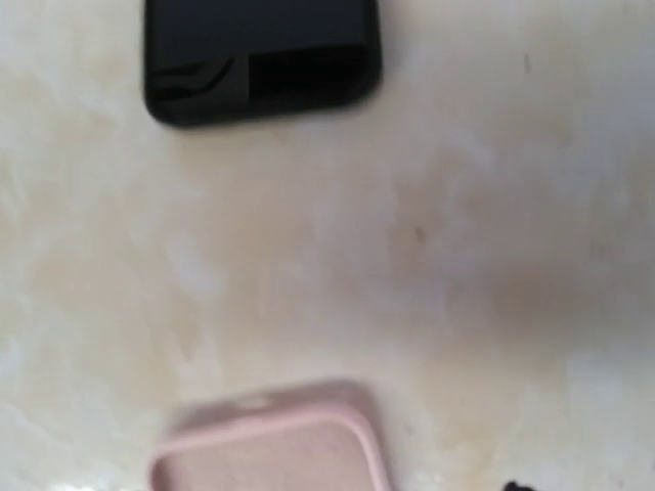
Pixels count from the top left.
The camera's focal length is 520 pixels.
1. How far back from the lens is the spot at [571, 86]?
Around 147 millimeters.
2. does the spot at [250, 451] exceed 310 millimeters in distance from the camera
No.
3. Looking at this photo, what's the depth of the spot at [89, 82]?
Around 174 millimeters.
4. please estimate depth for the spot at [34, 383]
Around 176 millimeters.
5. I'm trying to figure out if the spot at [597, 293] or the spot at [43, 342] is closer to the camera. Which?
The spot at [597, 293].
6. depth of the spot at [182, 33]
Around 157 millimeters.
